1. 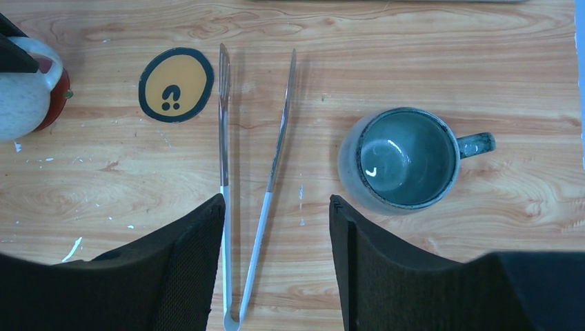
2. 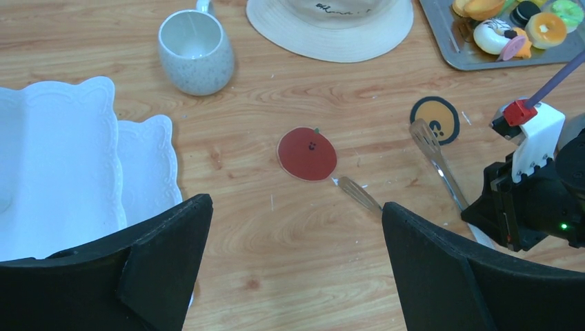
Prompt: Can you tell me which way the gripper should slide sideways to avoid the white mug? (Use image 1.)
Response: Right

